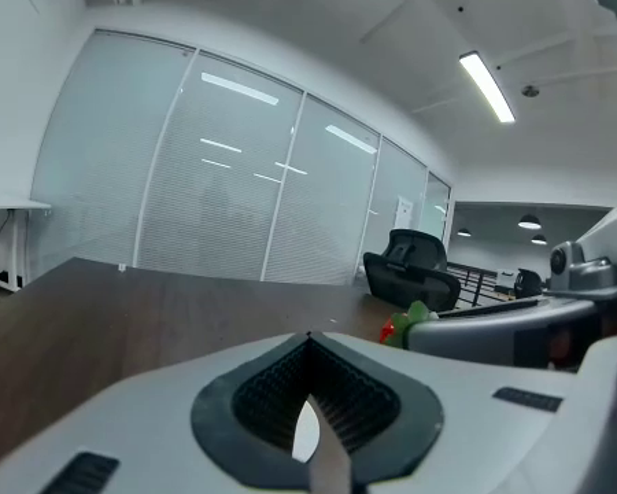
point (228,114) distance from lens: 1.444 m
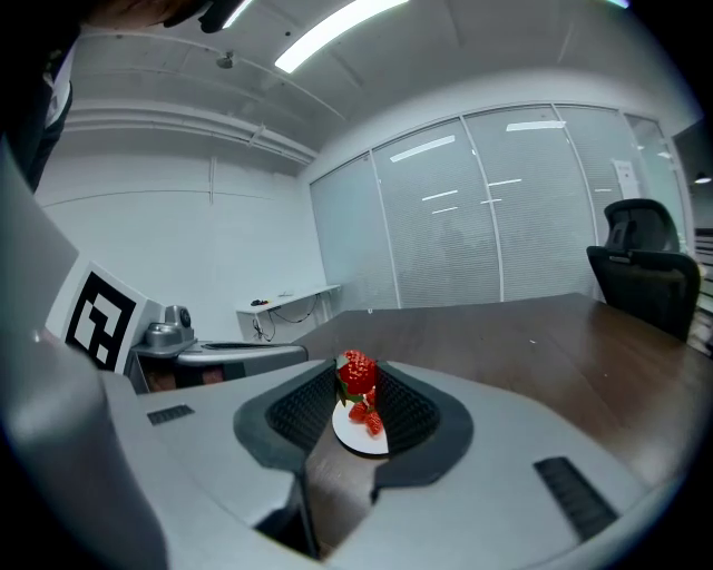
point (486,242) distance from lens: 1.284 m
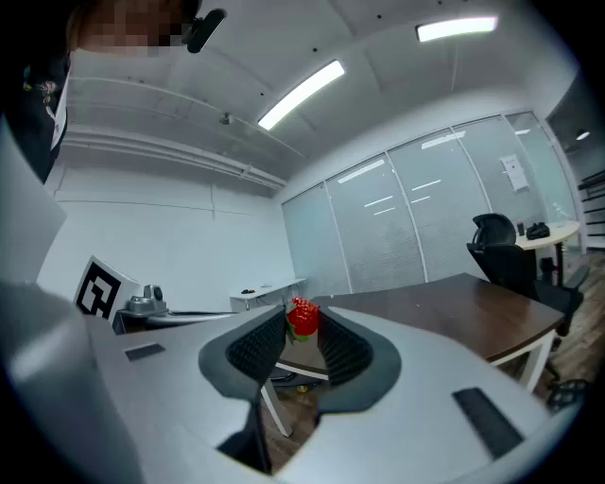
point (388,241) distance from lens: 1.729 m
